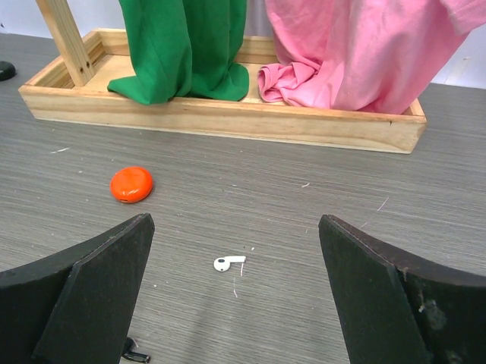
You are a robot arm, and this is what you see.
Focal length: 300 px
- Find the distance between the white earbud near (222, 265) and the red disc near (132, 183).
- 145 mm or so.
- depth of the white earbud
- Somewhere near 293 mm.
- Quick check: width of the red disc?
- Maybe 48 mm.
